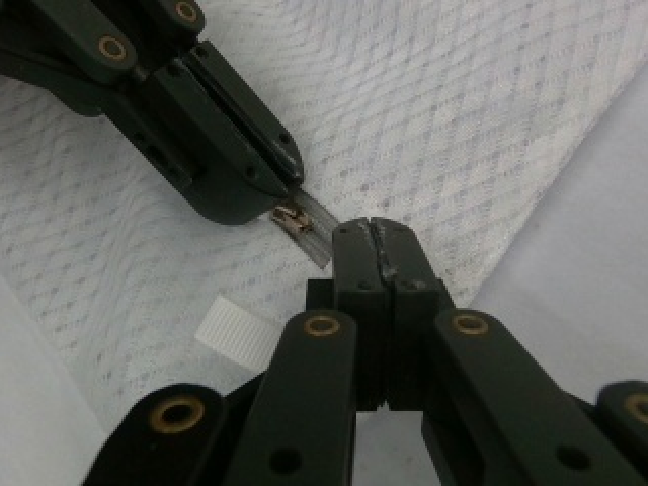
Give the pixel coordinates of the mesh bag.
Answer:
(442, 112)

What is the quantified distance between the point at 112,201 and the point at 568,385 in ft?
0.438

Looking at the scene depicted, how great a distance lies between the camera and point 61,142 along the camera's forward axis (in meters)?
0.148

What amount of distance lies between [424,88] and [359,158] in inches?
1.18

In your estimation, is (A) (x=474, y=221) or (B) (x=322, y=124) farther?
(B) (x=322, y=124)

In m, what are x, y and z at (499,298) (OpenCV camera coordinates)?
(0.043, 0.014, 0.105)

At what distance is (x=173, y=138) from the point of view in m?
0.098

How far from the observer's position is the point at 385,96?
13.2cm

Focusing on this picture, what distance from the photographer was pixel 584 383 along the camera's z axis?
95mm

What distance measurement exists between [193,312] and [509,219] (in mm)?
86

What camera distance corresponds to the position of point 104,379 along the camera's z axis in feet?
0.381

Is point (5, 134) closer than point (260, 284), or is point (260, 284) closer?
point (260, 284)

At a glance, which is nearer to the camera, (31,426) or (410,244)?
(410,244)

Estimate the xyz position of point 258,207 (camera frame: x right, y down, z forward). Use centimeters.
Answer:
(-1.6, -0.8, 10.6)

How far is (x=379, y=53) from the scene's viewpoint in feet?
0.454

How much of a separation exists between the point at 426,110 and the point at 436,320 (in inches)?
3.07

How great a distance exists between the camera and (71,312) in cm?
12.6

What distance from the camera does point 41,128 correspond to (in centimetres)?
15.1
